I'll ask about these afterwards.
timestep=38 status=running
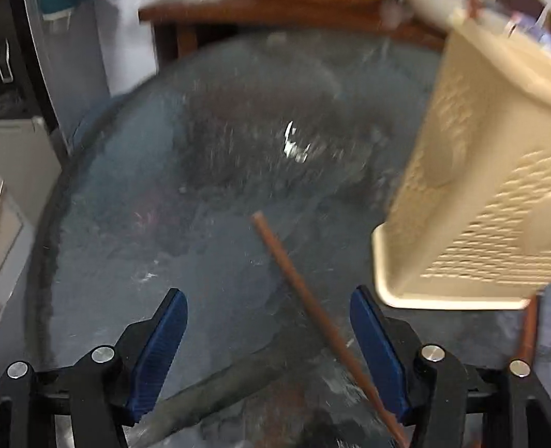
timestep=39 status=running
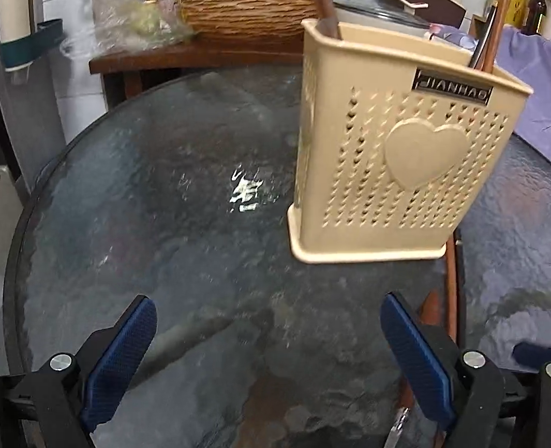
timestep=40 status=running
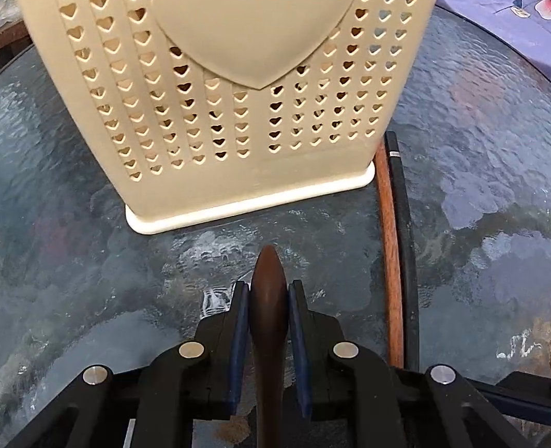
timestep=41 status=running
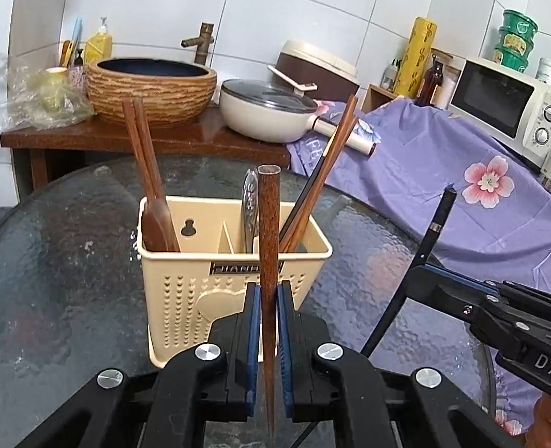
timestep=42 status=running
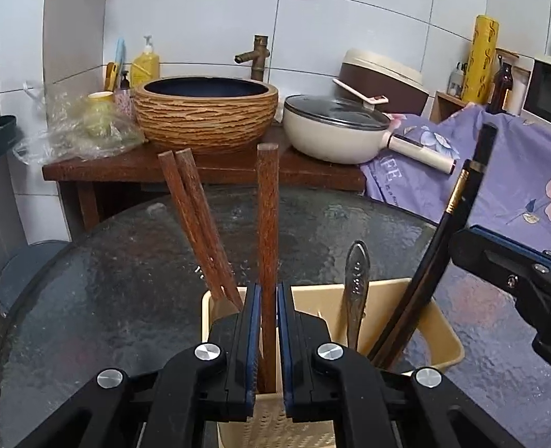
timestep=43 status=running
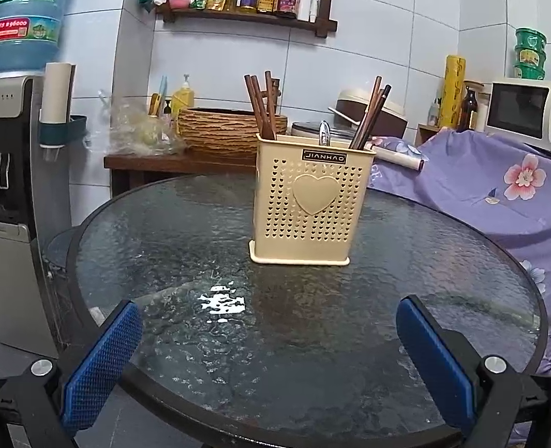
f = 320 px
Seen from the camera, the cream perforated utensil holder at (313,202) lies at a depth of 0.378 m.
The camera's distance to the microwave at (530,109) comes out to 0.797 m.
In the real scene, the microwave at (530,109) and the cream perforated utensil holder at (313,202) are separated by 1.026 m, point to point.
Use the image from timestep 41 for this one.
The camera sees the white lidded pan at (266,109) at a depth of 0.762 m.
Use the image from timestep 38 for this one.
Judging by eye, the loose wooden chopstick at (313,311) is 0.186 m from the camera.
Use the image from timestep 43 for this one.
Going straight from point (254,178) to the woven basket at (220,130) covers 0.229 m.
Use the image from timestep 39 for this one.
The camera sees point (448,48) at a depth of 0.179 m.
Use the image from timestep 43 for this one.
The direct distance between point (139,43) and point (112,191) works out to 0.573 m.
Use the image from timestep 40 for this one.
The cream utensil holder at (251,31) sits 0.077 m from the camera.
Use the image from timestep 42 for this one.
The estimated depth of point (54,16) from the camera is 0.504 m.
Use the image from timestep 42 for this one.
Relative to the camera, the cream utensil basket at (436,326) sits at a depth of 0.178 m.
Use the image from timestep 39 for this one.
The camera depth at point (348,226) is 0.212 m.
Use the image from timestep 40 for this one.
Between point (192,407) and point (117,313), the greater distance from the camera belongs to point (117,313).
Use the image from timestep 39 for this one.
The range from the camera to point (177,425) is 0.145 m.
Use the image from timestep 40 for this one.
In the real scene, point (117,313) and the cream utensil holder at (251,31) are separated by 0.124 m, point to point.
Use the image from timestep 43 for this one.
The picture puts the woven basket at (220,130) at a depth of 0.921 m.
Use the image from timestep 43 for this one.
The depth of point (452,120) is 1.218 m.
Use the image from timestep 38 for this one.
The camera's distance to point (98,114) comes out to 0.696 m.
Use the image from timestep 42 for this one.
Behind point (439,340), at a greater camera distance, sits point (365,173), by 0.595 m.
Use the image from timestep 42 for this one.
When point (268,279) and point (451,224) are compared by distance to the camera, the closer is point (268,279).
